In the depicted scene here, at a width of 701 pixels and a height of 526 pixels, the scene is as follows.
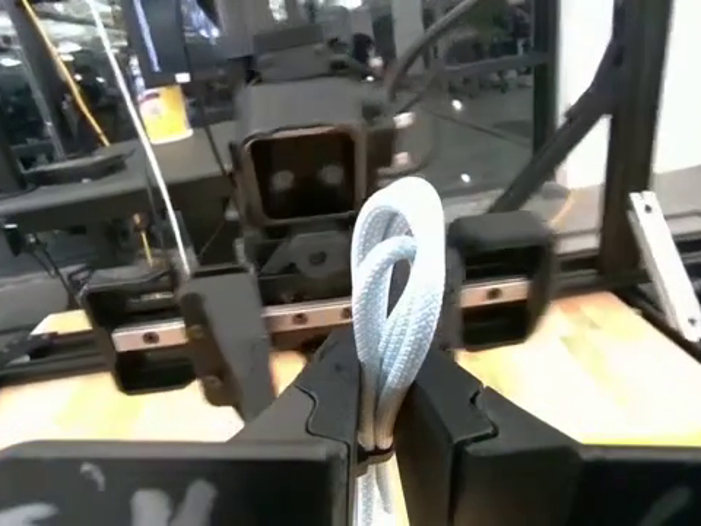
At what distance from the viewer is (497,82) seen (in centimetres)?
338.0

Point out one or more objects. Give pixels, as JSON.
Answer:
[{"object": "white looped cord", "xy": [397, 278]}]

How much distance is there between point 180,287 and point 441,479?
0.134m

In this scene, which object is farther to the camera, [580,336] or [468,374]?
[580,336]

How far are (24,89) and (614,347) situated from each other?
3.426 m

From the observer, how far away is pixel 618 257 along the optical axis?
530mm

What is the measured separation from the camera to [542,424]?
0.064m

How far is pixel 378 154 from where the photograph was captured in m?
0.185

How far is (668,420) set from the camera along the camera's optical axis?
368 mm

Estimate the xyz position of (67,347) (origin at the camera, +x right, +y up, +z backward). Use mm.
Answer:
(-350, -104, -565)

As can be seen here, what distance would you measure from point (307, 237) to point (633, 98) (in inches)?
16.06

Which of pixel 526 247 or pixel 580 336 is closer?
pixel 526 247

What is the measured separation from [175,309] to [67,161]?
0.886m

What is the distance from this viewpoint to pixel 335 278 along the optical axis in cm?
19.3

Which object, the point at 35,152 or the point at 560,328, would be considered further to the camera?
the point at 35,152

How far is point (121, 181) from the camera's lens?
2.653 ft

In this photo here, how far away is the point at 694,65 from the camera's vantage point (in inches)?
122.40

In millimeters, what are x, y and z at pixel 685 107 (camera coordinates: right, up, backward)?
(2216, 1030, -3209)
